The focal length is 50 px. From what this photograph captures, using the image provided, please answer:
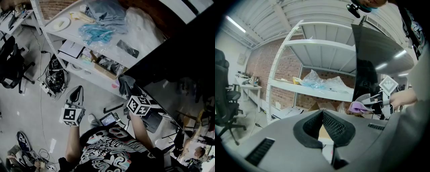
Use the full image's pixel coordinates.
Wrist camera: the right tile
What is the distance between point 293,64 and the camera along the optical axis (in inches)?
41.66

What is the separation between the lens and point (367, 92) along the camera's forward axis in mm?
253

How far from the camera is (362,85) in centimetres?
26.1

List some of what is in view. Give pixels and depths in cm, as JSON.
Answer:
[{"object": "cloth", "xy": [359, 107], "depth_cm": 19.0}]

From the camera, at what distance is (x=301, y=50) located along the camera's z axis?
520 mm

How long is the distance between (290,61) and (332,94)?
1304 millimetres

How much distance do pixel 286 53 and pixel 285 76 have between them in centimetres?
67.2

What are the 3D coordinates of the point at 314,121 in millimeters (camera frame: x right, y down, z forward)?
(-13, 65, 79)

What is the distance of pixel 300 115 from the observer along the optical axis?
7.6cm

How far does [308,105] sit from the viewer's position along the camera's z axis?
38.84 inches

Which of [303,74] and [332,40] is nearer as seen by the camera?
[332,40]

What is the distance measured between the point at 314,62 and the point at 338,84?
58.9 cm

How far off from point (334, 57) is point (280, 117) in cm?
89.7

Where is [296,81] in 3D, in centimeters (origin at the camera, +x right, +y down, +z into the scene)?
(-25.6, -3.3, 47.7)

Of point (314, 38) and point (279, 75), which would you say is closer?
point (314, 38)

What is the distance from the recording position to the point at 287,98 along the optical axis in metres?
1.003

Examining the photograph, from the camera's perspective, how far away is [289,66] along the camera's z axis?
105.3cm

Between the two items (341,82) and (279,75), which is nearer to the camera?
(341,82)
